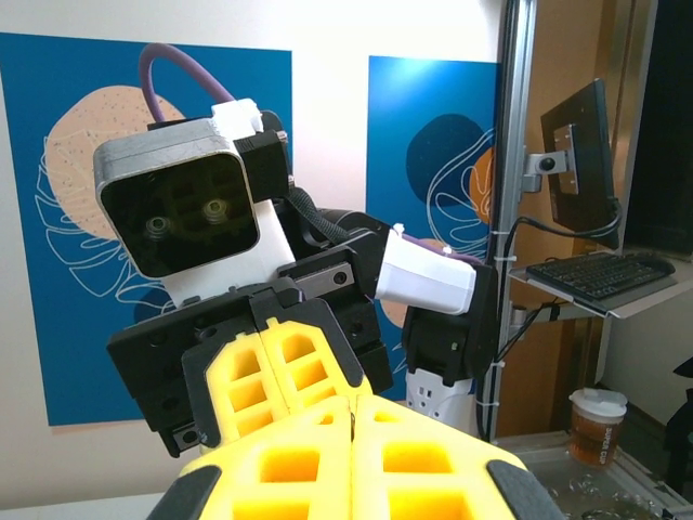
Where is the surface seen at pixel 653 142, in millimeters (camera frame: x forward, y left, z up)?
(1850, -1345, 513)

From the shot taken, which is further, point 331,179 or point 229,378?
point 331,179

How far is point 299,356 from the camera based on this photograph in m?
0.140

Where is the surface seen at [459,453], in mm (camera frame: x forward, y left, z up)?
(66, -18, -30)

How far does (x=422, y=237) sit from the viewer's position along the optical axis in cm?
76.1

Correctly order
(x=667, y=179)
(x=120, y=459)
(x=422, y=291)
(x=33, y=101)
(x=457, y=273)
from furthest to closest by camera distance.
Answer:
1. (x=667, y=179)
2. (x=120, y=459)
3. (x=33, y=101)
4. (x=457, y=273)
5. (x=422, y=291)

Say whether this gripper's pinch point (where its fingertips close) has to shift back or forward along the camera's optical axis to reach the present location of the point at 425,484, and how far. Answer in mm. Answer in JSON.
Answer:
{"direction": "back", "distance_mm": 34}

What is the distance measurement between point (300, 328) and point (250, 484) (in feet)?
0.261

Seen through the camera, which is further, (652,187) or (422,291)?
(652,187)

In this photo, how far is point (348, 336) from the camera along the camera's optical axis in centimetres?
18.4

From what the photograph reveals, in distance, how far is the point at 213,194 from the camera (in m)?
0.132

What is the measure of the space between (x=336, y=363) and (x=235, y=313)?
1.90 inches

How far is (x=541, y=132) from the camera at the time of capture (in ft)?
2.977

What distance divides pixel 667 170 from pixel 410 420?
2250mm

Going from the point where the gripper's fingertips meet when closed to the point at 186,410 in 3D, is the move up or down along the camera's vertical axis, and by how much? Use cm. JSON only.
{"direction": "down", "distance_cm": 2.5}

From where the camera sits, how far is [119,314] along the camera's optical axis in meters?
0.699

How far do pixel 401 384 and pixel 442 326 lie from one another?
38.5cm

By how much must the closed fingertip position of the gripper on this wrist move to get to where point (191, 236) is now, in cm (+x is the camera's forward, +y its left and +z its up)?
(4.5, 5.2, 4.2)

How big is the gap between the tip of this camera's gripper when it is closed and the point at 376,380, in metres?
0.101

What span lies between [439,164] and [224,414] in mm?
680

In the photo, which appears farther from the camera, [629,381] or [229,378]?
[629,381]

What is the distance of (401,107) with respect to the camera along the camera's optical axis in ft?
2.314

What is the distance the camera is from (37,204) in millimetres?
644

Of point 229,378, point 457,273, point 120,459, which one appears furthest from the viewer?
point 120,459

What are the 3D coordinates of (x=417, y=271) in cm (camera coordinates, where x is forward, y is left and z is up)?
(36.9, -6.1, -1.0)

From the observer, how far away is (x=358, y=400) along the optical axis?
0.087 meters

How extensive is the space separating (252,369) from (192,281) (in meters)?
0.049
